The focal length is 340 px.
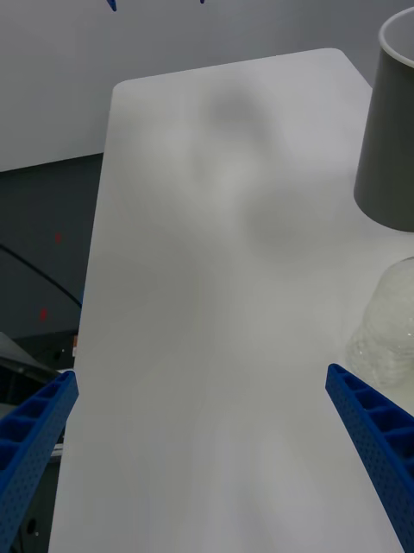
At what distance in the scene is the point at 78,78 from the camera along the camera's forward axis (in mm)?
1633

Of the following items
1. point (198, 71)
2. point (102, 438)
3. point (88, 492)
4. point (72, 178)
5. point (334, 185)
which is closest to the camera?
point (88, 492)

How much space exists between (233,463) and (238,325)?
16.4 centimetres

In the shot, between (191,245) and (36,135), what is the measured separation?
68.21 inches

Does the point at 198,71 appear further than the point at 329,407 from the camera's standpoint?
Yes

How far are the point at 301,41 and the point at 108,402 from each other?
6.306 feet

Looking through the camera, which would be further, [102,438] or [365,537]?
[102,438]

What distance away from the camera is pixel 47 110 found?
1.733m

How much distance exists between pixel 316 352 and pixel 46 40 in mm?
1775

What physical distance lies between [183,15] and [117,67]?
383 mm

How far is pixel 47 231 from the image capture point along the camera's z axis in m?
1.674

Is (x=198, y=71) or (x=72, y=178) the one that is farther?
(x=72, y=178)

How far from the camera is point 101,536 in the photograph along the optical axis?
0.325m

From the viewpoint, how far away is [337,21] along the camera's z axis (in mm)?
1610

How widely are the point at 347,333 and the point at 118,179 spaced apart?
0.487m

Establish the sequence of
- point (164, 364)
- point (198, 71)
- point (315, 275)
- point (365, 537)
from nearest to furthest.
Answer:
1. point (365, 537)
2. point (164, 364)
3. point (315, 275)
4. point (198, 71)

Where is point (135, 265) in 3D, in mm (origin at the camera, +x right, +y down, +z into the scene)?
(-103, -21, 522)

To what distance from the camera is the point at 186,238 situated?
0.546m

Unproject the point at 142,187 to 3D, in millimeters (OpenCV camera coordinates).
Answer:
(-112, -170, 630)

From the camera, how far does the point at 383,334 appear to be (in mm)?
308

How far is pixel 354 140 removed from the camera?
2.128ft

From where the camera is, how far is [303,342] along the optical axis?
427mm

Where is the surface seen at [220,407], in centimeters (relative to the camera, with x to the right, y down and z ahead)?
(2.0, 14.7, 38.9)
